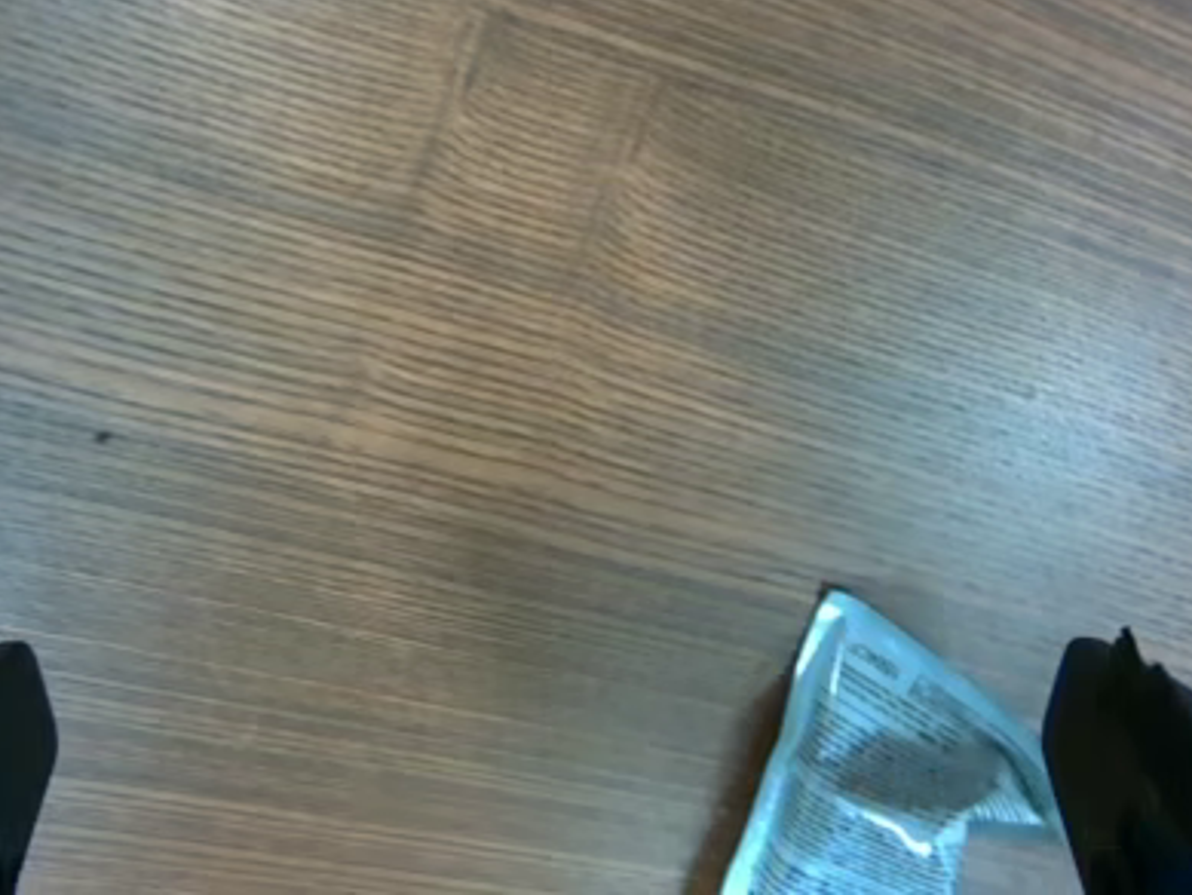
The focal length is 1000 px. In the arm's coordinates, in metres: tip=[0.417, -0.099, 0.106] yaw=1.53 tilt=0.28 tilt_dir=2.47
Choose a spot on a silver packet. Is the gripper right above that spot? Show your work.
Silver packet: pixel (908, 767)
Going straight down, the gripper lands at: (455, 375)
Error right in the image ≈ 0.105 m
Error up in the image ≈ -0.096 m
Image right, in the arm's axes = (cos(yaw), sin(yaw)) = (cos(1.53), sin(1.53)) = (0.041, 0.999)
Image up, in the arm's axes = (-sin(yaw), cos(yaw)) = (-0.999, 0.041)
Move = error right · image right + error up · image up = 0.105 · (0.041, 0.999) + (-0.096) · (-0.999, 0.041) = (0.100, 0.101) m
Goal = tip + move = (0.417, -0.099) + (0.100, 0.101) = (0.517, 0.002) m
Distance to move = √(0.100² + 0.101²) = 0.142 m
Lined up (within 0.02 m)? 0.142 ≥ 0.02, so no
